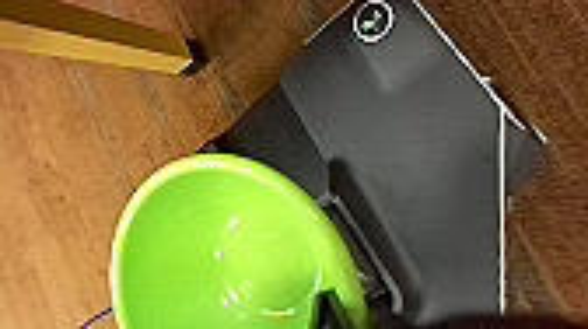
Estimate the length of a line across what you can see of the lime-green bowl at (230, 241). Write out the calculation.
Physical size ≈ 10.2 cm
Edge pixels: (113, 241), (341, 241)
Size in pixels = 341 - 113 = 228 px
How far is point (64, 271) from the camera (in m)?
1.577
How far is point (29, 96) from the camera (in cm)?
151.0
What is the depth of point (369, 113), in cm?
44.0
